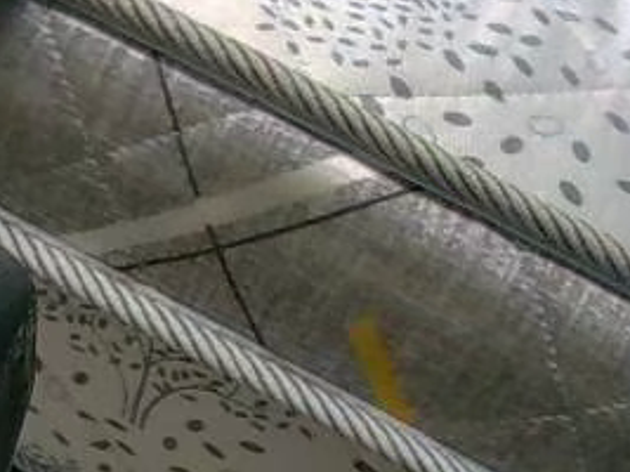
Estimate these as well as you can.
Operator: distance from camera to pixel column 558, row 260 (inches)? Use a full sentence.
Robot: From the lens, pixel column 558, row 260 is about 9.3 in away.
Operator: In this picture, how far from the camera is pixel column 270, row 362 (inches)? Use a full sentence.
Robot: Looking through the camera, pixel column 270, row 362 is about 10.2 in away.
Operator: Is pixel column 442, row 284 out past 20 in from the camera?
Robot: No.
Operator: Taking depth into account, what's the distance between pixel column 602, row 355 and pixel column 461, row 305 (inches)? Use a full sentence.
Robot: As the crow flies, pixel column 602, row 355 to pixel column 461, row 305 is 1.4 in.
Operator: i need the depth for pixel column 333, row 459
In inches, please. Use a full sentence.
Robot: Pixel column 333, row 459 has a depth from the camera of 10.5 in.
Operator: What's the z-distance of pixel column 461, row 305 from the camera (inches)? Use a full sentence.
Robot: Relative to the camera, pixel column 461, row 305 sits at a depth of 9.5 in.
